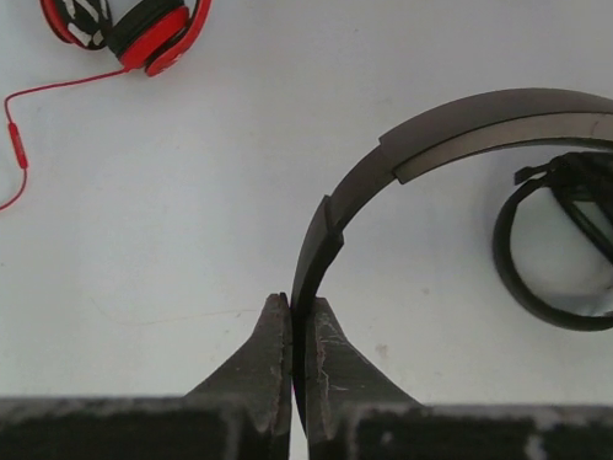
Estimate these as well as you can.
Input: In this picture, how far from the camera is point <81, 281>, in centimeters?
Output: 49.9
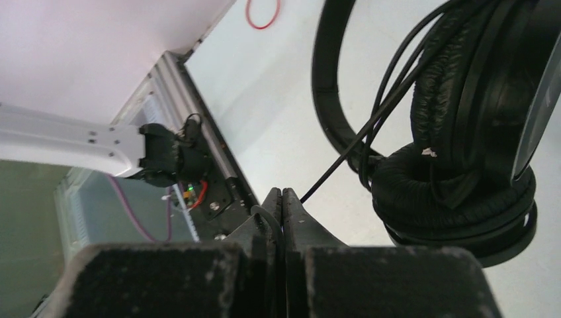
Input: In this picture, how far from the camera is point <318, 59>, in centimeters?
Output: 19.4
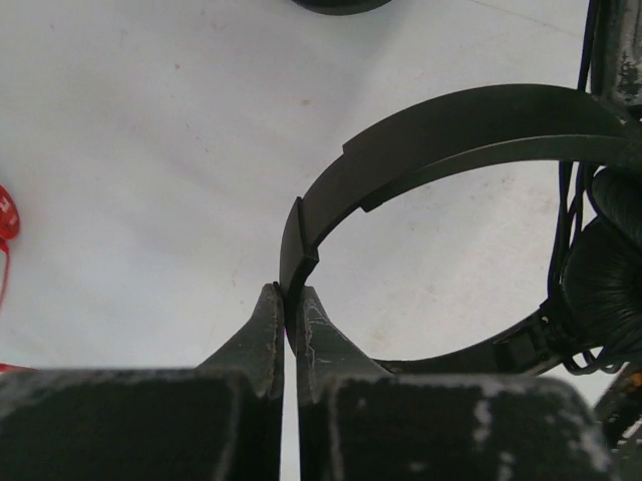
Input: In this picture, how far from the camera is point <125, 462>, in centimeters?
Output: 2.9
